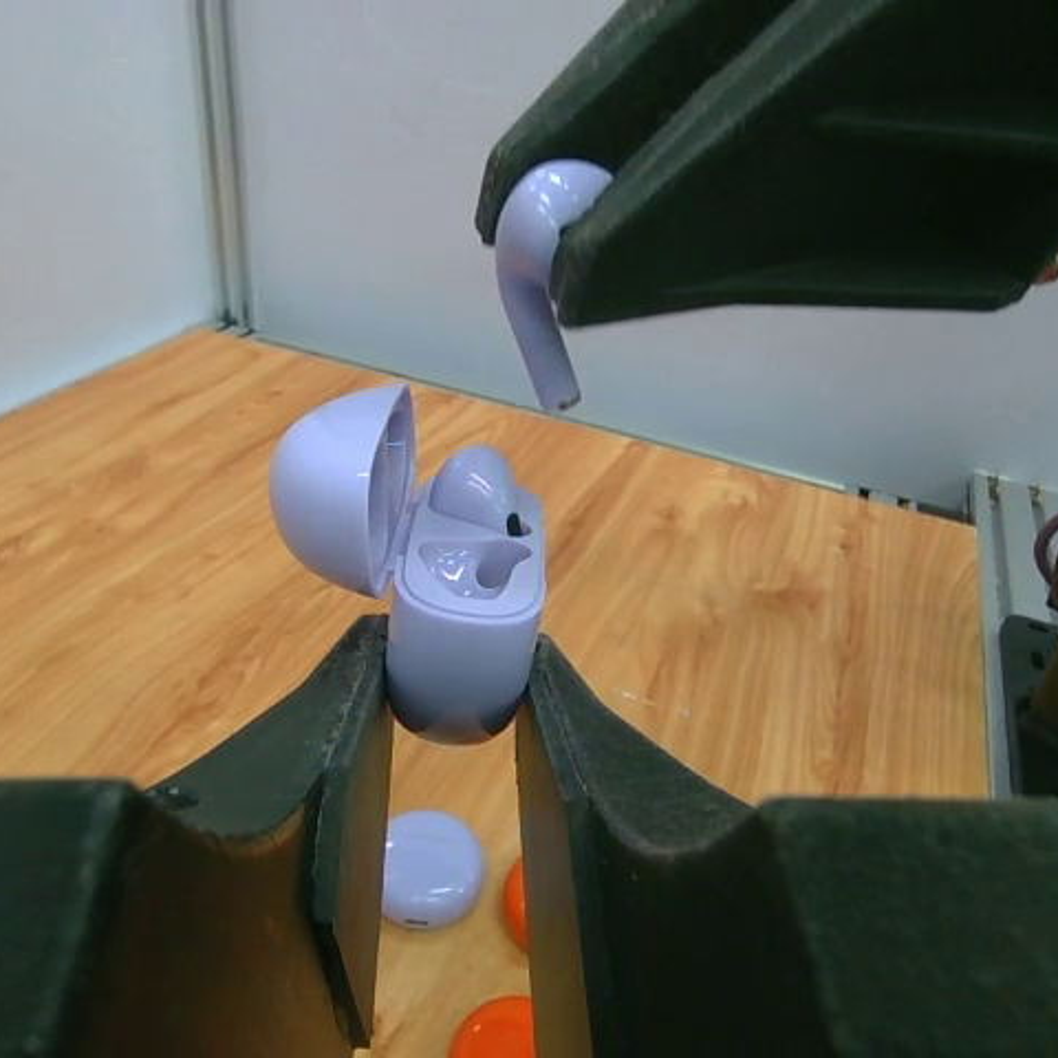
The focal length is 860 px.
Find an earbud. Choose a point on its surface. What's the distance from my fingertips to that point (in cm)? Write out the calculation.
Where the fingertips would meet: pixel (454, 644), depth ≈ 14.9 cm
Earbud: pixel (556, 192), depth ≈ 10.2 cm
Forward = object depth - fingertip depth = 10.2 - 14.9 = -4.7 cm
Right of the fingertips ≈ 1.2 cm
Down from the fingertips ≈ -5.9 cm
Distance = √(forward² + right² + down²) = √((-4.7)² + 1.2² + (-5.9)²) = 7.6 cm
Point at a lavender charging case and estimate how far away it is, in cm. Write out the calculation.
Location: (353, 516)
Edge pixels: (335, 401), (521, 693)
Size in the image = √((521 - 335)² + (693 - 401)²) = 346 px
Actual size ≈ 4.6 cm
Distance = focal length · actual size / size in the image = 860 · 4.6 / 346 = 11.4 cm
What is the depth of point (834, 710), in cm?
45.4
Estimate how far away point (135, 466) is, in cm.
62.3
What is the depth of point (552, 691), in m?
0.110
